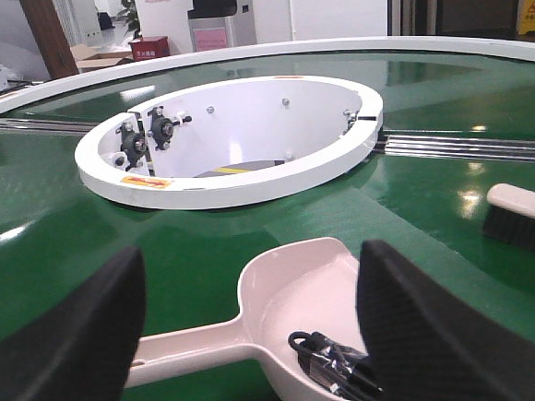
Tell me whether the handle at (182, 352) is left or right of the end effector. left
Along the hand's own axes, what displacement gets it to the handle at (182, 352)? 0.046 m to the left, 0.172 m down, 0.149 m forward
